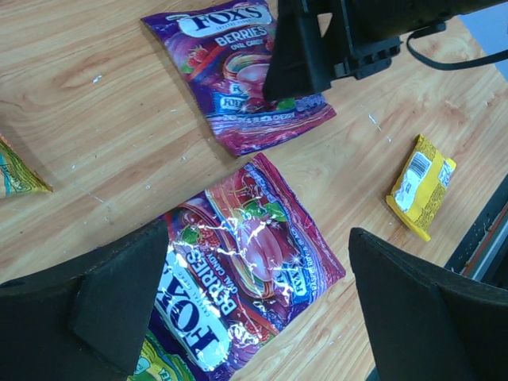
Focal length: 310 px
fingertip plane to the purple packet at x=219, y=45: 20.6 cm
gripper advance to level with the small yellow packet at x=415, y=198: 12.6 cm
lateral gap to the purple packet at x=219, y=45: left by 4.0 cm
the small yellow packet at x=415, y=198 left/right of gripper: right
